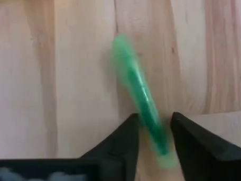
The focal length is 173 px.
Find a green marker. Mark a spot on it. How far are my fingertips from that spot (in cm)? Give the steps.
Where the fingertips would meet: pixel (159, 122), depth: about 10.9 cm
Green marker: pixel (133, 78), depth: about 10.4 cm
Ahead = object depth - fingertip depth = 10.4 - 10.9 = -0.5 cm
Right of the fingertips: about -1.6 cm
Down from the fingertips: about -2.7 cm
Straight-line distance = sqrt(ahead^2 + right^2 + down^2) = sqrt((-0.5)^2 + (-1.6)^2 + (-2.7)^2) = 3.2 cm
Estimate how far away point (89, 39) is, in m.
0.110
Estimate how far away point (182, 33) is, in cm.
10.6
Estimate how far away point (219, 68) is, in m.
0.101
